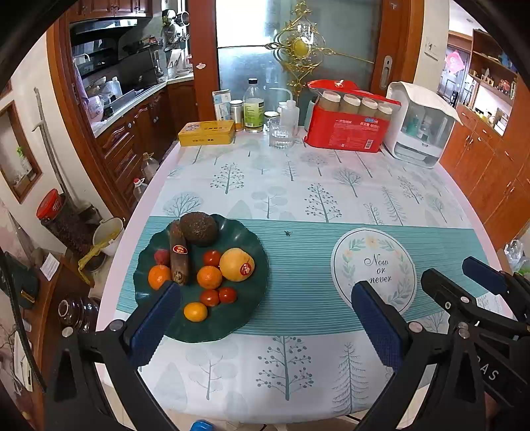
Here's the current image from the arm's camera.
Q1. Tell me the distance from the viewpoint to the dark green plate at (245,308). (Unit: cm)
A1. The depth is 28.9 centimetres.

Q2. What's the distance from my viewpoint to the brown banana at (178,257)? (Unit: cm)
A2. I'd estimate 31.7 centimetres.

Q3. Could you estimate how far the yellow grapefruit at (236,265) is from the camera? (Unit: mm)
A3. It's about 302 millimetres away.

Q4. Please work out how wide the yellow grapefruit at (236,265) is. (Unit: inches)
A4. Approximately 2.1 inches.

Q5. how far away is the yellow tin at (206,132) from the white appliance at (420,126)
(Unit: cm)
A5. 75.8 centimetres

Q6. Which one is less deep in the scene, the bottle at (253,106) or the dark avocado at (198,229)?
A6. Should be the dark avocado.

